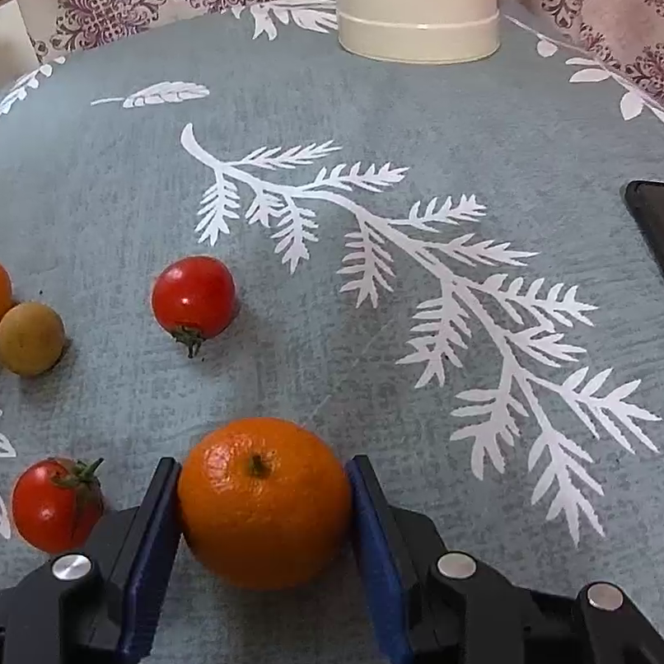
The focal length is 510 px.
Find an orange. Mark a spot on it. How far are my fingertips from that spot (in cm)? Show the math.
Where the fingertips would meet: at (268, 480), depth ≈ 12.9 cm
Orange: at (261, 490), depth ≈ 9.8 cm
Forward = object depth − fingertip depth = 9.8 − 12.9 = -3.1 cm
Right of the fingertips ≈ -0.2 cm
Down from the fingertips ≈ -0.7 cm
Straight-line distance = √(forward² + right² + down²) = √((-3.1)² + (-0.2)² + (-0.7)²) = 3.2 cm
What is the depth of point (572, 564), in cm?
10.2
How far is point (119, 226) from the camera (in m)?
0.230
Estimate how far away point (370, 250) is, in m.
0.184
